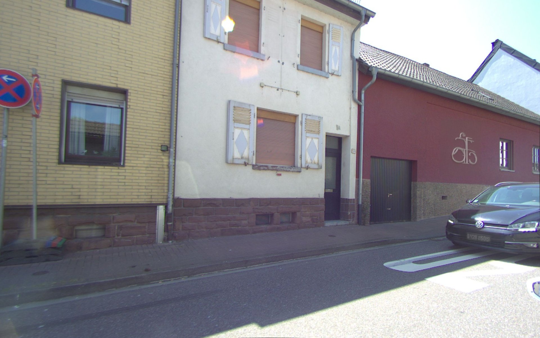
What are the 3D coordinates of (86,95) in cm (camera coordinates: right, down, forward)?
(-358, -139, 534)

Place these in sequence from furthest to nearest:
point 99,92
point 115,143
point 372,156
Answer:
point 372,156 → point 115,143 → point 99,92

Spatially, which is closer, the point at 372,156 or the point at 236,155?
the point at 236,155

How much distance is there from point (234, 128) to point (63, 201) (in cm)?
362

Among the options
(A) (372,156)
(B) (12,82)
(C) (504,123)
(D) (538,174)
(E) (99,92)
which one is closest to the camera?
(B) (12,82)

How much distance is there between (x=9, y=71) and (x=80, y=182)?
6.48 feet

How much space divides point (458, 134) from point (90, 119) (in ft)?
47.0

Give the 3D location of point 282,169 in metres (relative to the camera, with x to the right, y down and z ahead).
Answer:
(0.28, -0.05, 7.29)

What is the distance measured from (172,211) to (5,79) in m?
3.42

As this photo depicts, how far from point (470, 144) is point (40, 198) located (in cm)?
1500

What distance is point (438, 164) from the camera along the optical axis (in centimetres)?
1101

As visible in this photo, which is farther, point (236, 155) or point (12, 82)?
point (236, 155)

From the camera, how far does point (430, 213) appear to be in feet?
34.9

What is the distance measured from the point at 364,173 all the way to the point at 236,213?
4496 millimetres

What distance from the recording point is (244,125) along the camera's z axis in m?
6.76

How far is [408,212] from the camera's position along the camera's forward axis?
10303mm

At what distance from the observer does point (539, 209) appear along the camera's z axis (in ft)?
18.2

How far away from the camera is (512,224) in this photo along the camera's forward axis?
18.1 ft

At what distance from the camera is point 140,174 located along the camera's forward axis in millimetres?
5578

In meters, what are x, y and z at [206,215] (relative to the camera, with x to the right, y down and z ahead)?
(-1.48, 0.96, 6.24)

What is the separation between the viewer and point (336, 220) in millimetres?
8134

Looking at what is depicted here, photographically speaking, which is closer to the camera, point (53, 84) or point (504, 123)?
point (53, 84)

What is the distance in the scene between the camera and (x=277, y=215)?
7.22 meters
